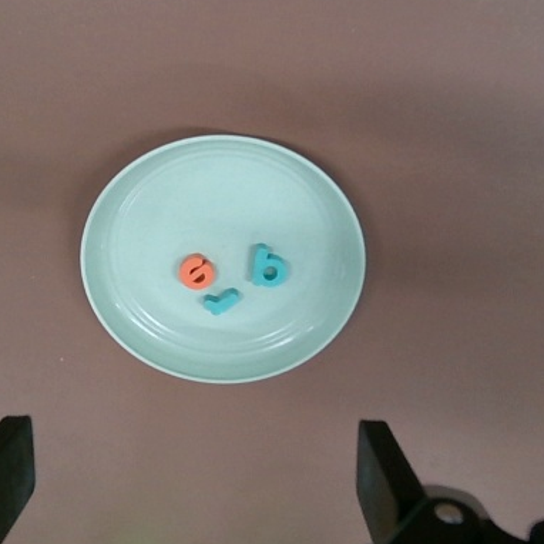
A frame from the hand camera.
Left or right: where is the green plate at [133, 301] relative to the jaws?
left
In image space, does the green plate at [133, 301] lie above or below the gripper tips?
above
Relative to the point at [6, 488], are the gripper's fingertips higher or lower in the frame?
higher
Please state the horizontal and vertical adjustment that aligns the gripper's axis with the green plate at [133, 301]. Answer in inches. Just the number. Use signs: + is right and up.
[-2.6, -0.9]
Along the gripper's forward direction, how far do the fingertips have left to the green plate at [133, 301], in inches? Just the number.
10.0
